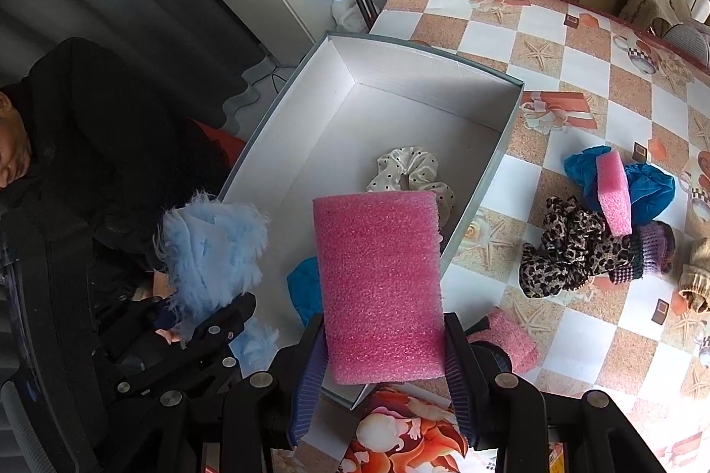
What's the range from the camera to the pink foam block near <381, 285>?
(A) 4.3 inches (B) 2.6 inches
(A)
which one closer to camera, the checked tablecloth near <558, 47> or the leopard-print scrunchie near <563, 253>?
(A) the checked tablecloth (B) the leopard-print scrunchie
(B)
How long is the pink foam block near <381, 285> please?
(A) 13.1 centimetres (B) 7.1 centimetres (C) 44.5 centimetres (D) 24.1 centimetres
(B)
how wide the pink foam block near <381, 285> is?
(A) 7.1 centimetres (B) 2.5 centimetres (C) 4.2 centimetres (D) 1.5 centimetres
(C)
